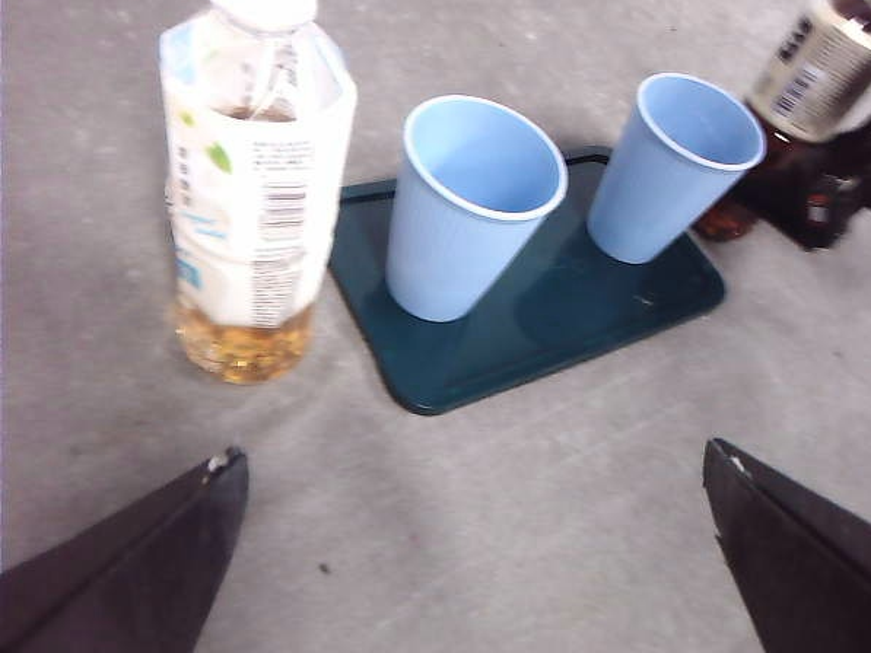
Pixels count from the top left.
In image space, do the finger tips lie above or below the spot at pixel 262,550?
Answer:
above
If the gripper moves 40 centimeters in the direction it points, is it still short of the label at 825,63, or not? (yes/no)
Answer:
no
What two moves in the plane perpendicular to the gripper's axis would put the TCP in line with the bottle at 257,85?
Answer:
left: 7.1 centimeters, up: 6.2 centimeters
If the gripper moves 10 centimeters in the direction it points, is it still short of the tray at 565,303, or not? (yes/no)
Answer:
yes
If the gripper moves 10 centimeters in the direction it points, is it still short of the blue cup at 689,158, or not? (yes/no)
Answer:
yes
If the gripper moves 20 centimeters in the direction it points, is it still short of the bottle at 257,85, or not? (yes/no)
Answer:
no
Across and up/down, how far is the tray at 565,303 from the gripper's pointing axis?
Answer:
right: 5.5 centimeters, down: 7.7 centimeters
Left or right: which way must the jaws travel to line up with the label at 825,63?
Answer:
right
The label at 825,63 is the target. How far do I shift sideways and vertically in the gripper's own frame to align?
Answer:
right: 20.5 centimeters, up: 6.7 centimeters
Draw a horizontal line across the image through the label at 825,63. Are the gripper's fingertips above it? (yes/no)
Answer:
no
